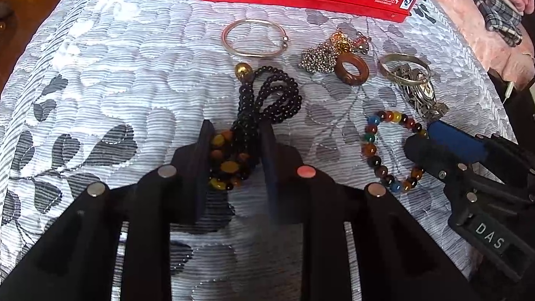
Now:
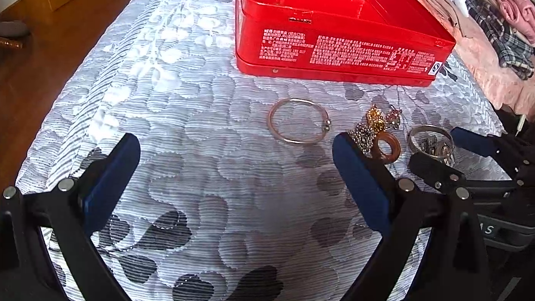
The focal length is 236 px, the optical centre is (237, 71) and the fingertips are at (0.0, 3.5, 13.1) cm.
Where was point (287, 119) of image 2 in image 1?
[243, 37]
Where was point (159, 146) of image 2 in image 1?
[114, 65]
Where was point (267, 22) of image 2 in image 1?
out of view
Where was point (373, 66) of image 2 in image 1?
out of view
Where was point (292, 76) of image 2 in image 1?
[250, 1]
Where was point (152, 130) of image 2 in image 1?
[109, 52]
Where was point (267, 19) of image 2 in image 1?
out of view
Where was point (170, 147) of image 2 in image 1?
[124, 64]
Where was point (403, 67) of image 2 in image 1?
out of view
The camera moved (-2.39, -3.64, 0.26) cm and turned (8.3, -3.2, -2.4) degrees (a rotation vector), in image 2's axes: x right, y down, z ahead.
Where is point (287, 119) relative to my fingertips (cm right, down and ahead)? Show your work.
Same point in image 1: (243, 37)
Lens distortion: small
Corrected for the turn = (243, 37) rotated by (-8.3, 3.2, 2.4) degrees = (257, 72)
Shift in y = 72 - 119 = -47 px
Pixels from centre = 72 - 71 = 1 px
Depth = (focal length * move down - pixels from centre * move ahead) / shift = (236 * (-3.64) - 1 * 0.26) / (-47) = (-859.04 - 0.26) / (-47) = -859.3 / (-47) = 18.3 cm
Right of the camera = (x - centre x) * depth / focal length = (287 - 237) * 18.3 / 236 = 3.9 cm
Down from the camera = (y - centre y) * depth / focal length = (119 - 71) * 18.3 / 236 = 3.7 cm
Offset = (right, down, depth) - fingertips = (3.9, 3.7, 18.3) - (0.0, 3.5, 13.1) = (3.9, 0.2, 5.2) cm
Between the fingers? no
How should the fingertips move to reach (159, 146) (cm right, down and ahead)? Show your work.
Same point in image 1: (114, 65)
Lens distortion: too large to triangulate
Estimated depth ≈ 14.7 cm
Right of the camera ≈ -5.2 cm
Down from the camera ≈ 5.0 cm
Offset = (right, down, depth) - fingertips = (-5.2, 5.0, 14.7) - (0.0, 3.5, 13.1) = (-5.2, 1.5, 1.6) cm
Between the fingers? no
